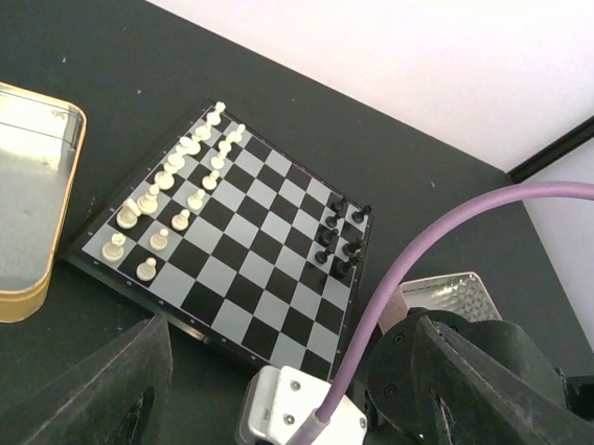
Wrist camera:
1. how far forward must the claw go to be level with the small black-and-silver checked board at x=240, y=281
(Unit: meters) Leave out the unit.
0.258
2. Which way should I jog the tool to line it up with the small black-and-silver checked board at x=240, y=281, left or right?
left
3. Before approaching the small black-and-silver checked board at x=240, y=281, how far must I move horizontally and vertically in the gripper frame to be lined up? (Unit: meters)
left: 0.055 and down: 0.175
